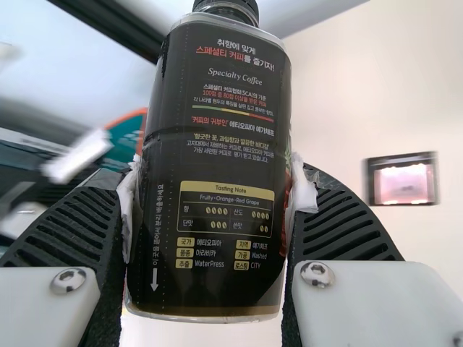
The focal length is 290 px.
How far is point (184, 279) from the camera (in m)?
0.085
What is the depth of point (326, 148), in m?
0.335
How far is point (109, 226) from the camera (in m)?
0.082
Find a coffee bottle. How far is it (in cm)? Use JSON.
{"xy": [216, 158], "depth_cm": 9.2}
